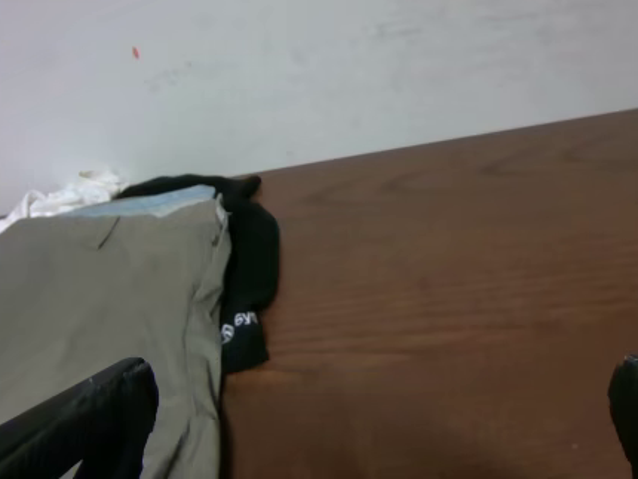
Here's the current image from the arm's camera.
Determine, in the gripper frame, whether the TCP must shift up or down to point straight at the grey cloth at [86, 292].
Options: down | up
down
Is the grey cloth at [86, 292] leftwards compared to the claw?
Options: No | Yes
Yes
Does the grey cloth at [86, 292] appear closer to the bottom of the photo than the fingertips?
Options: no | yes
no
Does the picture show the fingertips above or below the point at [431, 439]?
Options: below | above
above
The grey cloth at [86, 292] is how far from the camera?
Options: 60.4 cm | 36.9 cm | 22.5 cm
36.9 cm
